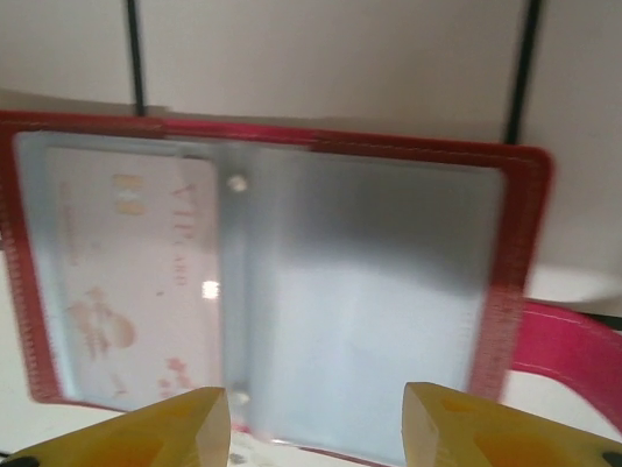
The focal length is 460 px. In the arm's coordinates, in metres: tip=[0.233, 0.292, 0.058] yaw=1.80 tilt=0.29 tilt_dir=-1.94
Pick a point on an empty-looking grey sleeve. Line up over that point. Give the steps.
Empty-looking grey sleeve: pixel (362, 305)
Spot straight below the gripper: (348, 317)
Gap right in the image ≈ 0.004 m
Gap up in the image ≈ 0.004 m
Image right, in the arm's axes = (cos(yaw), sin(yaw)) = (cos(1.80), sin(1.80)) = (-0.227, 0.974)
Image up, in the arm's axes = (-sin(yaw), cos(yaw)) = (-0.974, -0.227)
Move = gap right × image right + gap up × image up = 0.004 × (-0.227, 0.974) + 0.004 × (-0.974, -0.227) = (-0.005, 0.003) m
New position = tip + move = (0.233, 0.292) + (-0.005, 0.003) = (0.228, 0.295) m
Length of the move = √((-0.005)² + 0.003²) = 0.006 m
Lined up already (within 0.02 m)? 0.006 < 0.02, so yes
